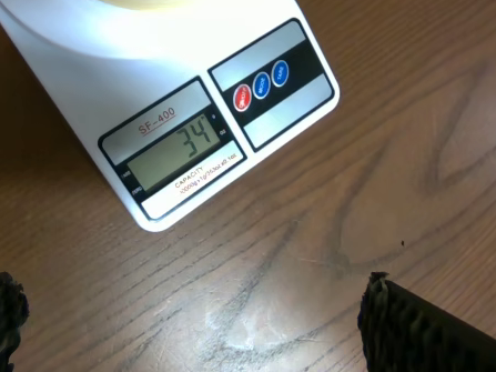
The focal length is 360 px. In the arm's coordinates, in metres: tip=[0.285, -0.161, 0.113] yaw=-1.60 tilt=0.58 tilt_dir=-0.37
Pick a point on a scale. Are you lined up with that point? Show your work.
Scale: at (189, 84)
Spot straight below the gripper: (150, 247)
Offset right in the picture ≈ 0.017 m
Offset up in the picture ≈ 0.091 m
Picture right, in the arm's axes = (cos(yaw), sin(yaw)) = (cos(-1.60), sin(-1.60)) = (-0.029, -1.000)
Picture up, in the arm's axes = (-sin(yaw), cos(yaw)) = (1.000, -0.029)
Move = offset right * picture right + offset up * picture up = 0.017 * (-0.029, -1.000) + 0.091 * (1.000, -0.029) = (0.091, -0.020) m
Goal = tip + move = (0.285, -0.161) + (0.091, -0.020) = (0.376, -0.181) m
Distance to move = sqrt(0.091^2 + (-0.020)^2) = 0.093 m
Lined up (within 0.02 m)? 0.093 >= 0.02, so no
